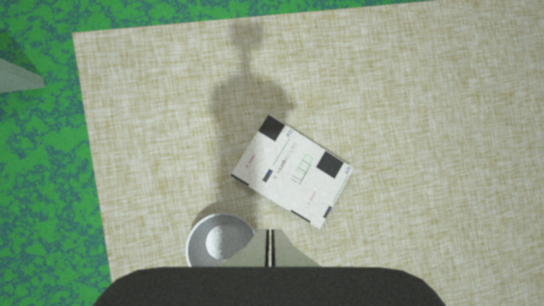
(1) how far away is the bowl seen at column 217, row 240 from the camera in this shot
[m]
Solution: About 0.396m.
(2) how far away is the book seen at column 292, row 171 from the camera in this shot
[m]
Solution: About 0.398m.
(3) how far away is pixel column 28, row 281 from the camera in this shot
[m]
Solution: About 1.044m.
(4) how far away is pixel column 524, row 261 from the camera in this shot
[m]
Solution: About 0.477m.
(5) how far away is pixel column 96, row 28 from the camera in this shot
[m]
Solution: About 1.125m.
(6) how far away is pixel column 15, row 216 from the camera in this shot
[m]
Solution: About 1.048m.
